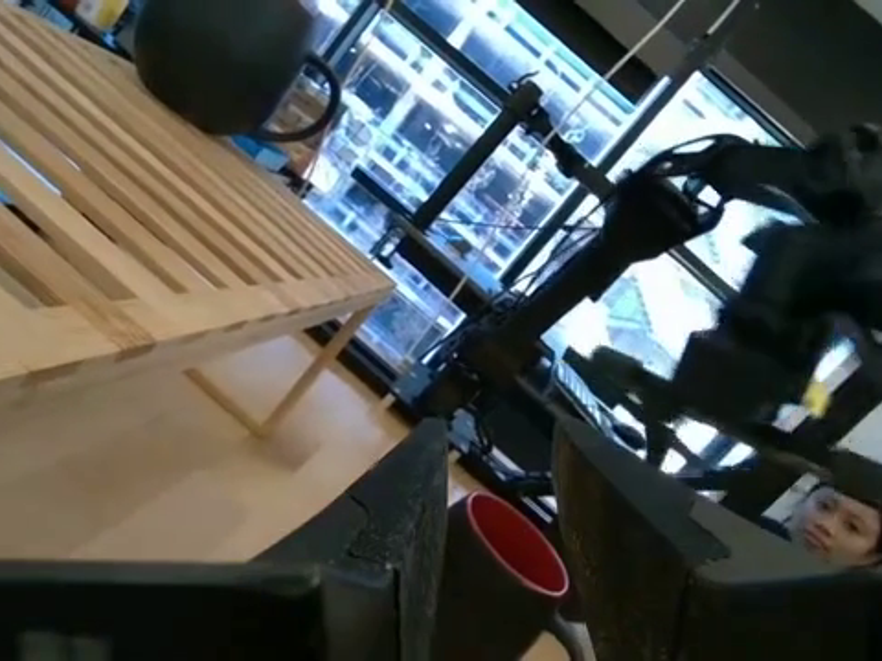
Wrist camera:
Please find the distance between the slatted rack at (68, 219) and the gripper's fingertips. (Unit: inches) Around 5.7 in to the slatted rack at (68, 219).
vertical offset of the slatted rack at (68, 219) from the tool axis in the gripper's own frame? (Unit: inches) It's 1.1 in up.
